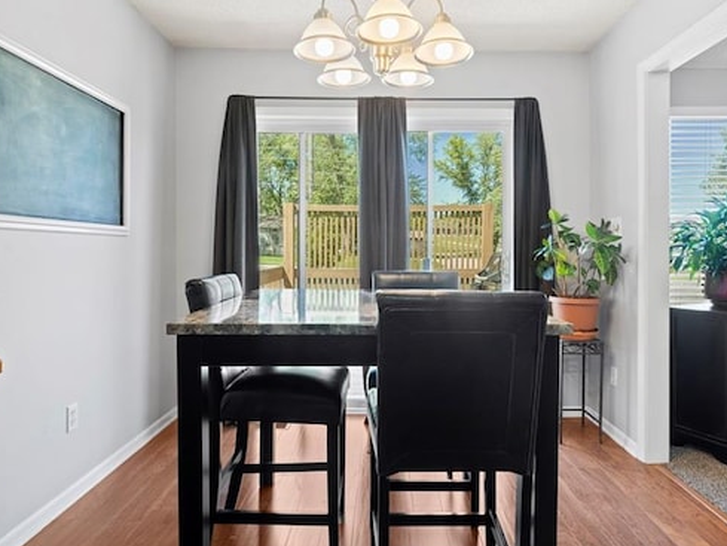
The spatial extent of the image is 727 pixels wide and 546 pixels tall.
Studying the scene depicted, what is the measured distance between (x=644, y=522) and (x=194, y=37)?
3.84 metres

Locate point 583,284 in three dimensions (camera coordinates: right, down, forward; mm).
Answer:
(1478, 79, 3423)

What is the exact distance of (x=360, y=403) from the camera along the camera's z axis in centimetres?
386

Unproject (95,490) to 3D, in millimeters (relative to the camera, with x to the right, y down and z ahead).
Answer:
(-1329, 1079, 2685)

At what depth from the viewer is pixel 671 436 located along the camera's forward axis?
10.2 feet

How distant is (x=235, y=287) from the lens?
257 centimetres

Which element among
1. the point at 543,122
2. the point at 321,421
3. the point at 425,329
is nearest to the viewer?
the point at 425,329

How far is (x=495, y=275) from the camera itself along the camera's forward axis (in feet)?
9.29

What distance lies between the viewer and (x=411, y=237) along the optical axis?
12.7ft

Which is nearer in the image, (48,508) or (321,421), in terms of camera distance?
(321,421)

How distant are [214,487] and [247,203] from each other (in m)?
2.16

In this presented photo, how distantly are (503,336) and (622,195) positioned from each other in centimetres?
222

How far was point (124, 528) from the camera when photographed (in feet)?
7.58

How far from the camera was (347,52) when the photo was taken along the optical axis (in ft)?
6.33

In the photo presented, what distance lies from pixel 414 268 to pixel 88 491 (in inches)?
94.0

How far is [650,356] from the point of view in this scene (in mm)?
2856

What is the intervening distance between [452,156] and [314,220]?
1151 mm

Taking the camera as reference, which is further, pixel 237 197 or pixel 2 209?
pixel 237 197

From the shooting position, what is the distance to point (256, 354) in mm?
1710

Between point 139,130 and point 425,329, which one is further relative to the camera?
point 139,130

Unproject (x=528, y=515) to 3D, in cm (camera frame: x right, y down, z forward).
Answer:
(51, 74, 159)

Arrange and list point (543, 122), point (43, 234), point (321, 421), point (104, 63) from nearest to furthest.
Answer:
1. point (321, 421)
2. point (43, 234)
3. point (104, 63)
4. point (543, 122)

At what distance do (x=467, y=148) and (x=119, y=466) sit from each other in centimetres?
307
